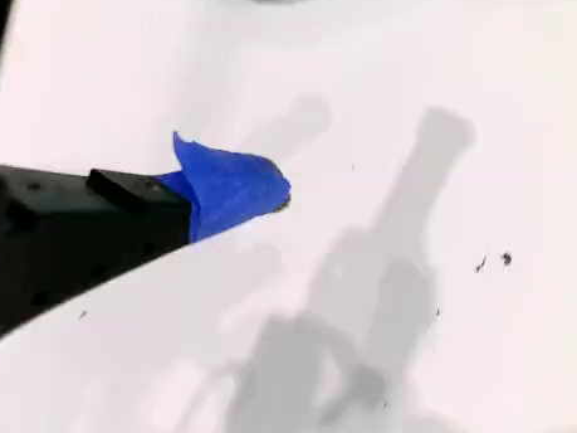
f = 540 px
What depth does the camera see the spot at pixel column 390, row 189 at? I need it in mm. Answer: 186mm
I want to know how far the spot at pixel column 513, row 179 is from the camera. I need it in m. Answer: 0.165m
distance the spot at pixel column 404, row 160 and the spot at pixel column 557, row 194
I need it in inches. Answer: 2.0in
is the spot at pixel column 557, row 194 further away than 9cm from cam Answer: yes
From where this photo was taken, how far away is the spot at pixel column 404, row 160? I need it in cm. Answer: 18.5cm
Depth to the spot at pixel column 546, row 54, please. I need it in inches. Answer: 6.6in
